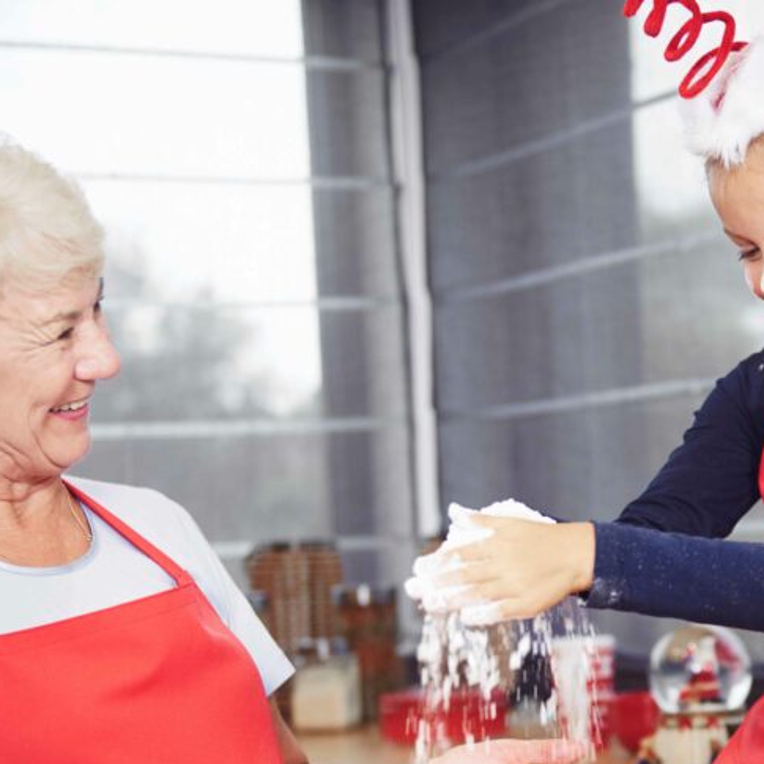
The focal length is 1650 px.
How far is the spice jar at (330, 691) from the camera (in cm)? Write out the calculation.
Edges: (326, 639), (326, 733)
Physical size ≈ 19.9 cm
Size in the image = 733 - 639 = 94 px
Depth = focal length * physical size / size in the image = 1650 * 19.9 / 94 = 349.3 cm
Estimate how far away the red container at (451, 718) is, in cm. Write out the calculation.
Edges: (378, 717), (507, 717)
Physical size ≈ 24.1 cm
Size in the image = 507 - 378 = 129 px
Depth = focal length * physical size / size in the image = 1650 * 24.1 / 129 = 308.3 cm
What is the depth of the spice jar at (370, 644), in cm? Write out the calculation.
Edges: (357, 585), (370, 720)
Physical size ≈ 29.8 cm
Size in the image = sqrt((370 - 357)^2 + (720 - 585)^2) = 136 px
Depth = focal length * physical size / size in the image = 1650 * 29.8 / 136 = 361.5 cm
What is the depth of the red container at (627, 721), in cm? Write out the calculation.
Edges: (632, 690), (632, 754)
Physical size ≈ 11.3 cm
Size in the image = 754 - 690 = 64 px
Depth = focal length * physical size / size in the image = 1650 * 11.3 / 64 = 291.3 cm
